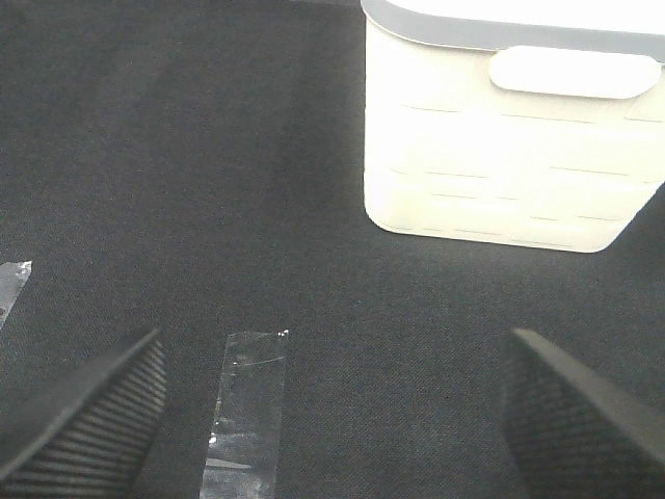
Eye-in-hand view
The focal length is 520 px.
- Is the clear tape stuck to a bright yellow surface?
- No, the surface under the tape is dark, close to black.
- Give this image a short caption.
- Gripper facing a pale plastic container
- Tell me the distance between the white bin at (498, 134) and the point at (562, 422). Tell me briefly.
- Looks like 263 mm.
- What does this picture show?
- A pale plastic container sits on a dark cloth-like surface with strips of clear tape, and two ridged gripper fingers reach in from the bottom corners.
